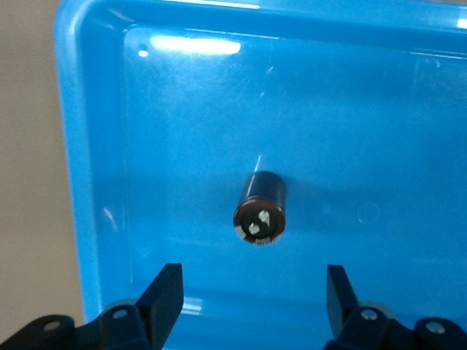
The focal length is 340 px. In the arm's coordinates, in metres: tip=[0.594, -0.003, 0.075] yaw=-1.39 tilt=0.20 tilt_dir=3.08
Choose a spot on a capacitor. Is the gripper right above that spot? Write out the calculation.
Capacitor: pixel (261, 210)
Spot straight below the gripper: (265, 219)
Error right in the picture ≈ 0.001 m
Error up in the picture ≈ 0.028 m
Picture right, in the arm's axes = (cos(yaw), sin(yaw)) = (cos(-1.39), sin(-1.39)) = (0.180, -0.984)
Picture up, in the arm's axes = (-sin(yaw), cos(yaw)) = (0.984, 0.180)
Move = error right × picture right + error up × picture up = 0.001 × (0.180, -0.984) + 0.028 × (0.984, 0.180) = (0.028, 0.004) m
Target = tip + move = (0.594, -0.003) + (0.028, 0.004) = (0.622, 0.001) m
Length of the move = √(0.028² + 0.004²) = 0.028 m
Lined up (within 0.02 m)? 0.028 ≥ 0.02, so no
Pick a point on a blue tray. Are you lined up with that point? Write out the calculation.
Blue tray: pixel (411, 82)
Spot straight below the gripper: (265, 219)
Error right in the picture ≈ 0.093 m
Error up in the picture ≈ 0.095 m
Picture right, in the arm's axes = (cos(yaw), sin(yaw)) = (cos(-1.39), sin(-1.39)) = (0.180, -0.984)
Picture up, in the arm's axes = (-sin(yaw), cos(yaw)) = (0.984, 0.180)
Move = error right × picture right + error up × picture up = 0.093 × (0.180, -0.984) + 0.095 × (0.984, 0.180) = (0.110, -0.074) m
Target = tip + move = (0.594, -0.003) + (0.110, -0.074) = (0.704, -0.077) m
Length of the move = √(0.110² + (-0.074)²) = 0.133 m
Lined up (within 0.02 m)? 0.133 ≥ 0.02, so no
